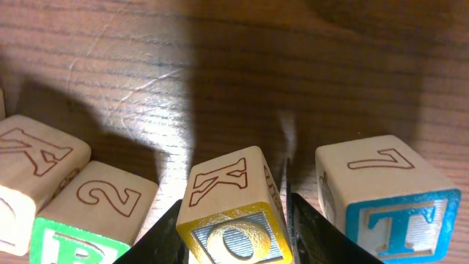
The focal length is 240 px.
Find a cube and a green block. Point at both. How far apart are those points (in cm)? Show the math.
Cube: pixel (390, 199), depth: about 6.4 cm
Green block: pixel (64, 245), depth: about 7.4 cm
Gap across the image: about 9.8 cm
Depth gap = 7.4 - 6.4 = 1.0 cm
Total distance = sqrt(gap across the image^2 + depth gap^2) = sqrt(9.8^2 + 1.0^2) = 9.9 cm
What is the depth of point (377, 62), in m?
0.08
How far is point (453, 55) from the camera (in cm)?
7.5
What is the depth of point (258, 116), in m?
0.09
